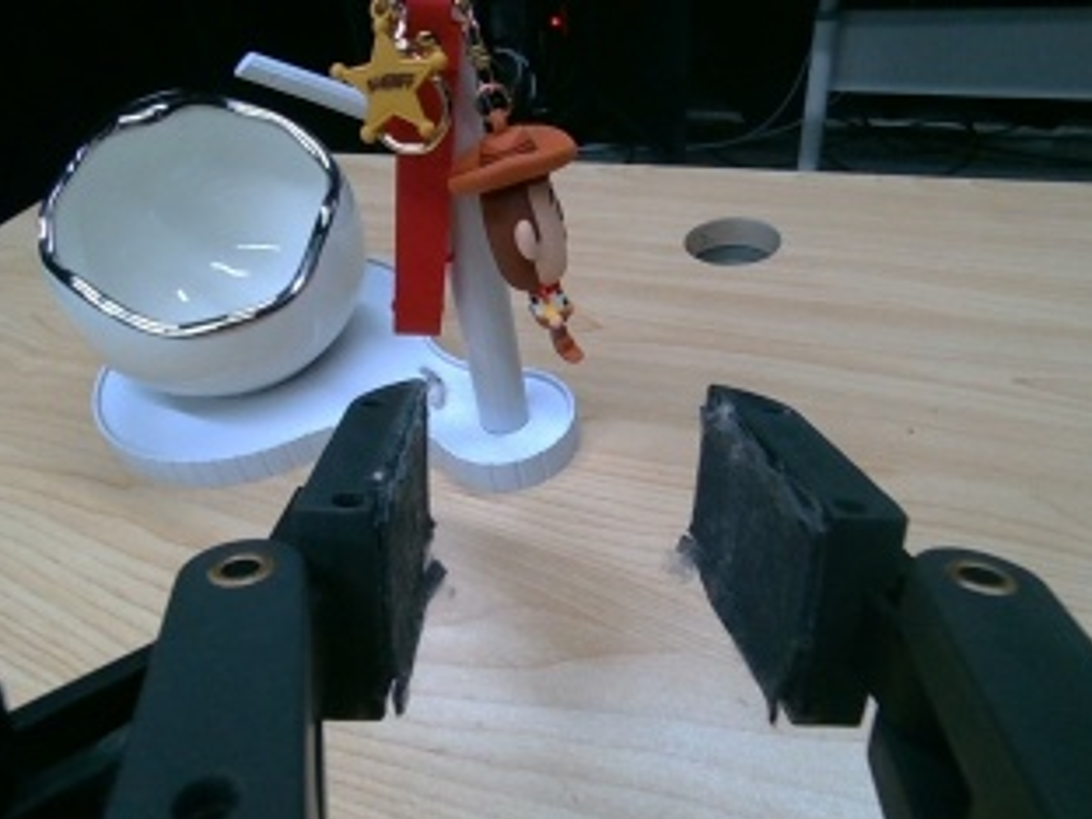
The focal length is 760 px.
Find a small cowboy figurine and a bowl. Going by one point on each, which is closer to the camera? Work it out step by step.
Small cowboy figurine: pixel (502, 173), depth ≈ 19.9 cm
Bowl: pixel (201, 236), depth ≈ 37.3 cm
Depths: 19.9 < 37.3
Answer: small cowboy figurine
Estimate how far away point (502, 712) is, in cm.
23.0
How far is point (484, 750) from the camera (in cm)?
22.2
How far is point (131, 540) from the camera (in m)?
0.310
